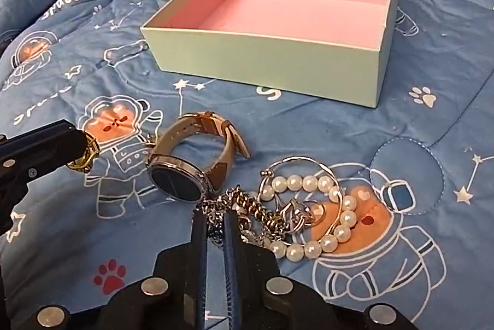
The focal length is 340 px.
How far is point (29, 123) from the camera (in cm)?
31.0
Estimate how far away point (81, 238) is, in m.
0.20
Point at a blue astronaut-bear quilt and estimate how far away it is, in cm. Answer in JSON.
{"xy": [493, 173], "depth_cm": 15.7}
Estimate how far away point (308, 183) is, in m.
0.19
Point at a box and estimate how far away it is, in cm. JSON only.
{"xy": [302, 25], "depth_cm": 30.5}
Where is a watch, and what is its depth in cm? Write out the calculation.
Pixel: (178, 178)
Opposite edges: (162, 190), (230, 122)
Apparent size = √((230 - 162)² + (190 - 122)²) = 96 px
Physical size ≈ 6.2 cm
Distance from the camera = focal length × physical size / apparent size = 340 × 6.2 / 96 = 22.0 cm
